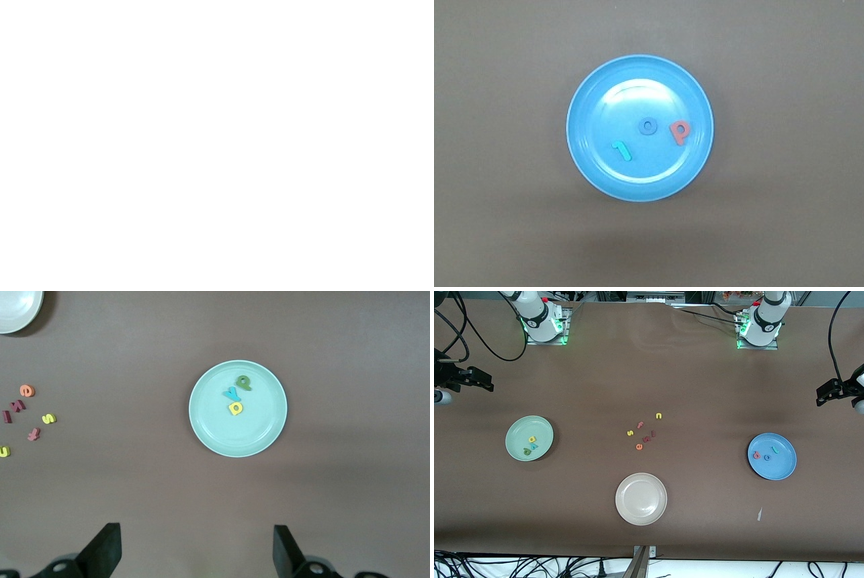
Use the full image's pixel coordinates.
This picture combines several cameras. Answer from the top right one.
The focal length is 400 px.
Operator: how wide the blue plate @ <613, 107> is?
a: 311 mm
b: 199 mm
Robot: b
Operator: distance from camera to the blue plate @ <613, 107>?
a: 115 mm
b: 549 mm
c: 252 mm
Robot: b
